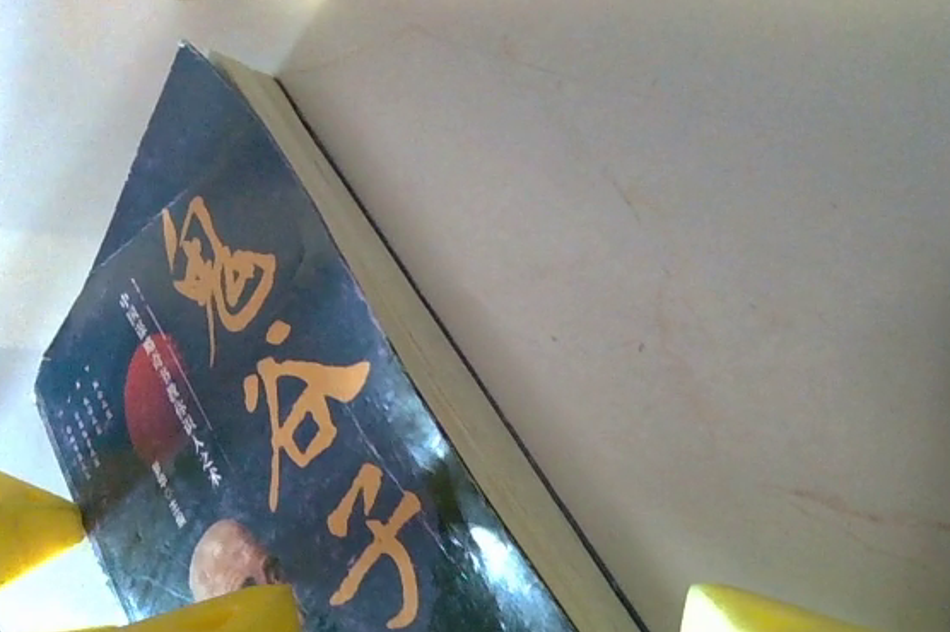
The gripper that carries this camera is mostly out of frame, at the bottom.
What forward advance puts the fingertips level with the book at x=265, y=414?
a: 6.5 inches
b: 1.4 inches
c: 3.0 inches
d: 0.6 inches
c
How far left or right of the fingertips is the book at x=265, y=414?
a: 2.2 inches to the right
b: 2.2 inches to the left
b
